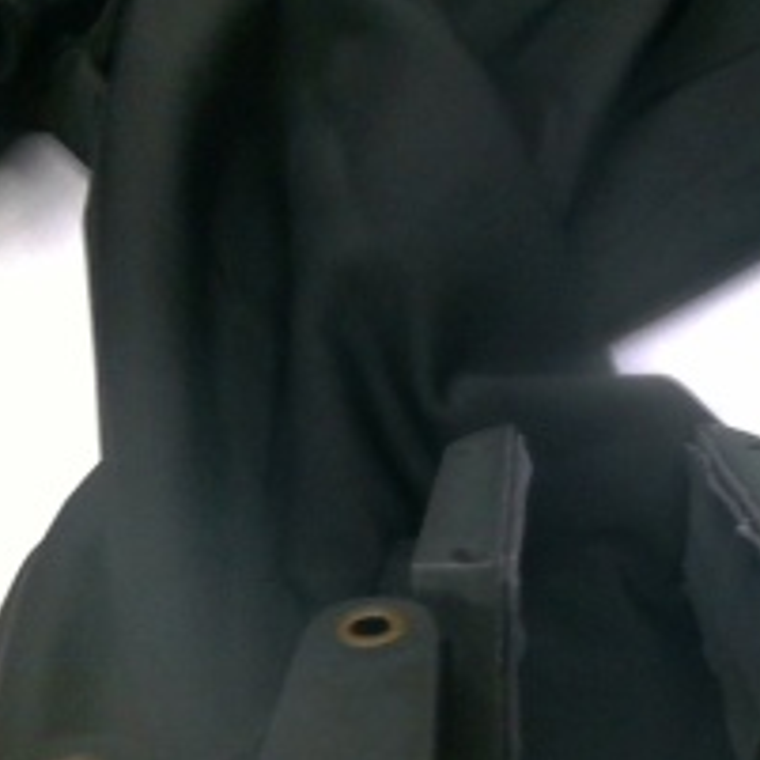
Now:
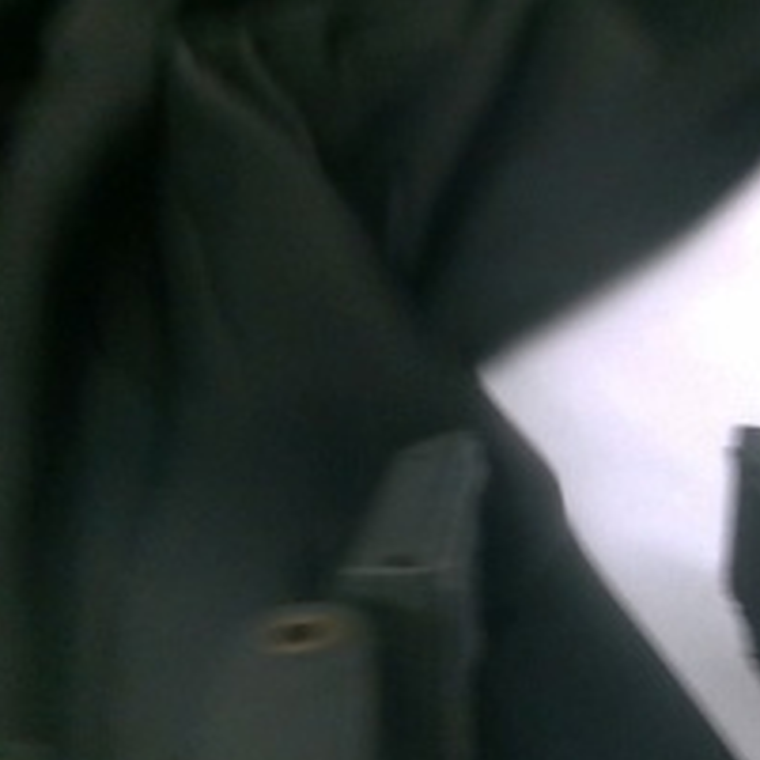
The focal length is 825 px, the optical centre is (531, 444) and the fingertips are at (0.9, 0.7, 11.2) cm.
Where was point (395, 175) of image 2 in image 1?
[548, 96]
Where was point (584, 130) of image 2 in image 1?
[758, 58]
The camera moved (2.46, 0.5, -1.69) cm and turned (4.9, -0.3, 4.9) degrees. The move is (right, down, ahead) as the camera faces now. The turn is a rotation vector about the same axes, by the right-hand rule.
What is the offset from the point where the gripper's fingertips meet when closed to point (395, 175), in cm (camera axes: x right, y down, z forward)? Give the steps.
In image 1: (548, 96)
Lens distortion: small
Corrected for the turn = (548, 96) rotated by (-4.9, 0.3, -4.9) degrees = (526, 176)
Parallax in x = 526 − 395 = 131 px
Pixels from centre = 526 − 531 = -5 px
Depth = (focal length × move right − pixels from centre × move ahead) / parallax = (825 × 2.46 − (-5) × (-1.69)) / 131 = (2029.5 − 8.45) / 131 = 2021.05 / 131 = 15.4 cm
Right of the camera = (x − centre x) × depth / focal length = (395 − 531) × 15.4 / 825 = -2.5 cm
Down from the camera = (y − centre y) × depth / focal length = (175 − 444) × 15.4 / 825 = -5.0 cm
Offset = (right, down, depth) − fingertips = (-2.5, -5.0, 15.4) − (0.9, 0.7, 11.2) = (-3.4, -5.7, 4.2) cm
Between the fingers? no
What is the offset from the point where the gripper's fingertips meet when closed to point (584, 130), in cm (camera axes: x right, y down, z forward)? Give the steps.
In image 1: (758, 58)
Lens distortion: small
Corrected for the turn = (758, 58) rotated by (-4.9, 0.3, -4.9) degrees = (725, 123)
Parallax in x = 725 − 584 = 141 px
Pixels from centre = 725 − 531 = 194 px
Depth = (focal length × move right − pixels from centre × move ahead) / parallax = (825 × 2.46 − 194 × (-1.69)) / 141 = (2029.5 − (-327.86)) / 141 = 2357.36 / 141 = 16.7 cm
Right of the camera = (x − centre x) × depth / focal length = (584 − 531) × 16.7 / 825 = 1.1 cm
Down from the camera = (y − centre y) × depth / focal length = (130 − 444) × 16.7 / 825 = -6.4 cm
Offset = (right, down, depth) − fingertips = (1.1, -6.4, 16.7) − (0.9, 0.7, 11.2) = (0.2, -7.1, 5.5) cm
Between the fingers? no
